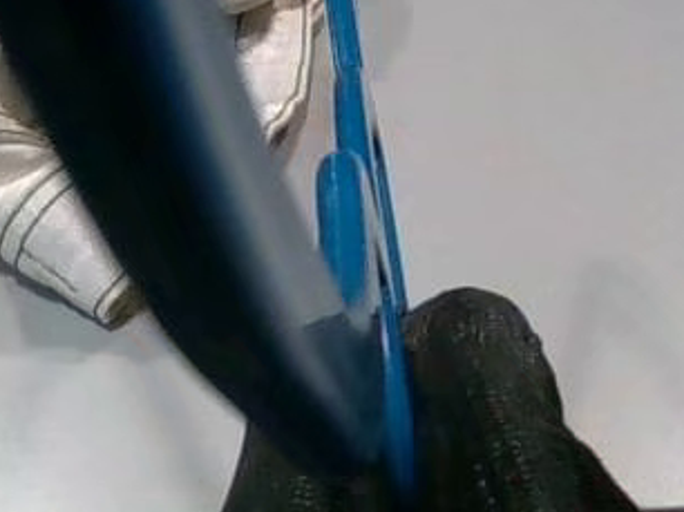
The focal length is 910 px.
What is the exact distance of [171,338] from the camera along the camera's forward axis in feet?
0.202

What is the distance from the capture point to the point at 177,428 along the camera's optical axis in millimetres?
220

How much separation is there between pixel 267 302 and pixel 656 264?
0.217m

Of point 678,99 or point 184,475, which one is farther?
point 678,99

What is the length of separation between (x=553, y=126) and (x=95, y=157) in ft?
0.902

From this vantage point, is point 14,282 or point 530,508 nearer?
point 530,508

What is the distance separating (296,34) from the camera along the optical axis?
33.2 cm

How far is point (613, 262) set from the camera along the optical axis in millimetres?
257

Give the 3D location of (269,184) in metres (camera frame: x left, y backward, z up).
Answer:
(0.005, -0.063, 0.005)

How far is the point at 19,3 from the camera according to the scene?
4.8cm

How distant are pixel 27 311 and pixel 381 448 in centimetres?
20.1

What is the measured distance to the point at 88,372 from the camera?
23.3cm

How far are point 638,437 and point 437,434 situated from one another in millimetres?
157

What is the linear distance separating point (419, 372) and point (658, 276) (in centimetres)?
19.3

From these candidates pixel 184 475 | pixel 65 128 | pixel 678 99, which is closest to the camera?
pixel 65 128

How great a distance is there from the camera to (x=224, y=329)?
0.061 metres

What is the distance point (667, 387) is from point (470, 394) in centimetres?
16.9

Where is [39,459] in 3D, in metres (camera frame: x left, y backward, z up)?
(0.071, -0.211, -0.048)

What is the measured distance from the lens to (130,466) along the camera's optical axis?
0.211 meters

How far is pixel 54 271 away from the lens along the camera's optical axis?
0.233 m

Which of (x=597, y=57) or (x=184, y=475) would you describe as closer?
(x=184, y=475)

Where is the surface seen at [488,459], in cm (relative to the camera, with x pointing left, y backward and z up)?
(-1.0, -6.5, -1.5)

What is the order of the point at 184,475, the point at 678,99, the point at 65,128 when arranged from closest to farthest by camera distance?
the point at 65,128 < the point at 184,475 < the point at 678,99
